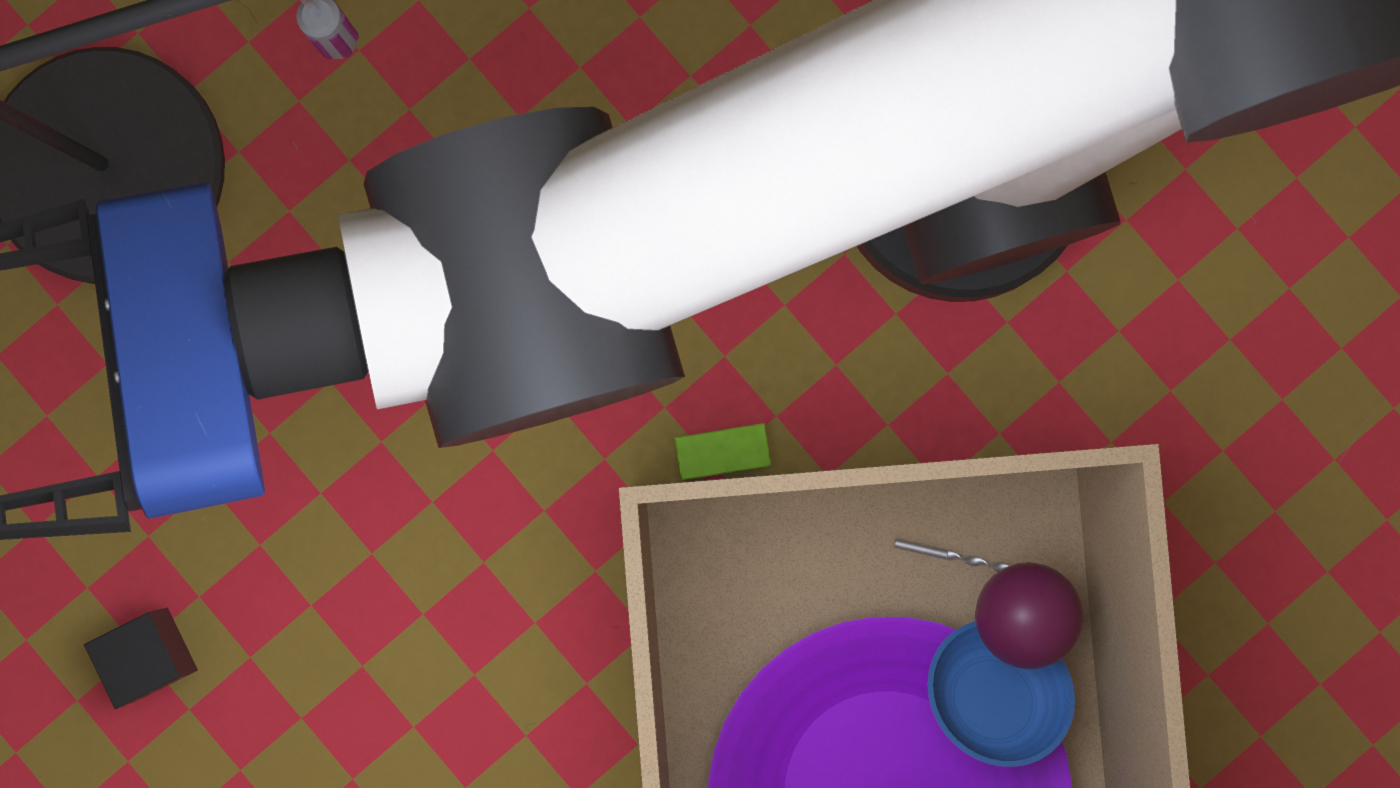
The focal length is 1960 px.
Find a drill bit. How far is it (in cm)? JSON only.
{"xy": [945, 554], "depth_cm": 110.0}
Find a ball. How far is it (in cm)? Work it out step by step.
Position in the image: (1029, 615)
Edge pixels: (975, 616), (1082, 616)
Size in pixels = 1082 - 975 = 107 px
Real size ≈ 5.5 cm
Depth = focal length × real size / size in pixels = 1960 × 5.5 / 107 = 100.7 cm
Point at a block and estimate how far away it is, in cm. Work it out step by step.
Position in the image: (140, 657)
Edge pixels: (100, 677), (181, 636)
Size in pixels = √((181 - 100)² + (677 - 636)²) = 91 px
Real size ≈ 4.8 cm
Depth = focal length × real size / size in pixels = 1960 × 4.8 / 91 = 103.4 cm
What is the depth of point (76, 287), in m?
1.116
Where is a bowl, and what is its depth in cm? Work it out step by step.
Position in the image: (998, 702)
Edge pixels: (929, 670), (1067, 730)
Size in pixels = √((1067 - 929)² + (730 - 670)²) = 150 px
Real size ≈ 8.0 cm
Depth = focal length × real size / size in pixels = 1960 × 8.0 / 150 = 104.5 cm
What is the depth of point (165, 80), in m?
1.107
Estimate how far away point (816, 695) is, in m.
1.095
